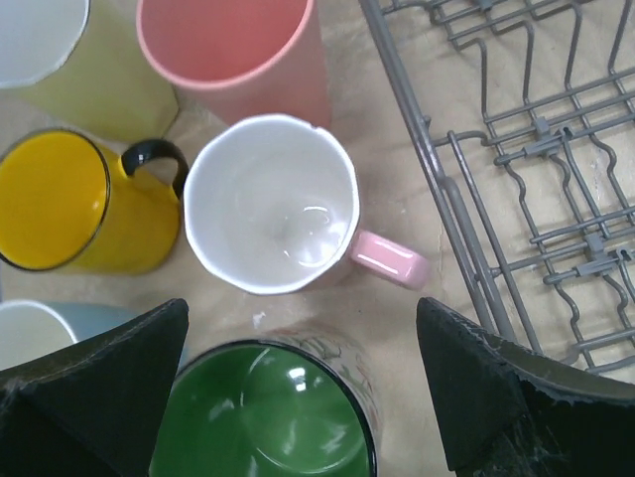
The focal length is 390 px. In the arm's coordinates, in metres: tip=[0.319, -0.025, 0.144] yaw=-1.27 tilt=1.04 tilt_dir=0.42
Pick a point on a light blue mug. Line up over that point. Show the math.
Light blue mug: at (36, 328)
Spot straight below the gripper: (346, 312)
Offset right in the picture ≈ -0.167 m
Offset up in the picture ≈ -0.010 m
Picture right, in the arm's axes = (cos(yaw), sin(yaw)) = (cos(-1.27), sin(-1.27)) = (0.296, -0.955)
Picture up, in the arm's axes = (-sin(yaw), cos(yaw)) = (0.955, 0.296)
Move = offset right * picture right + offset up * picture up = -0.167 * (0.296, -0.955) + (-0.010) * (0.955, 0.296) = (-0.059, 0.157) m
New position = tip + move = (0.319, -0.025) + (-0.059, 0.157) = (0.260, 0.132) m
Length of the move = sqrt((-0.059)^2 + 0.157^2) = 0.168 m
Lined up before the move (within 0.02 m)? 0.168 >= 0.02, so no
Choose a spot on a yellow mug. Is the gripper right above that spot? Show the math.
Yellow mug: at (82, 209)
Spot straight below the gripper: (346, 312)
Offset right in the picture ≈ -0.204 m
Offset up in the picture ≈ 0.080 m
Picture right, in the arm's axes = (cos(yaw), sin(yaw)) = (cos(-1.27), sin(-1.27)) = (0.296, -0.955)
Picture up, in the arm's axes = (-sin(yaw), cos(yaw)) = (0.955, 0.296)
Move = offset right * picture right + offset up * picture up = -0.204 * (0.296, -0.955) + 0.080 * (0.955, 0.296) = (0.016, 0.218) m
New position = tip + move = (0.319, -0.025) + (0.016, 0.218) = (0.335, 0.193) m
Length of the move = sqrt(0.016^2 + 0.218^2) = 0.219 m
Lined up (within 0.02 m)? 0.219 >= 0.02, so no
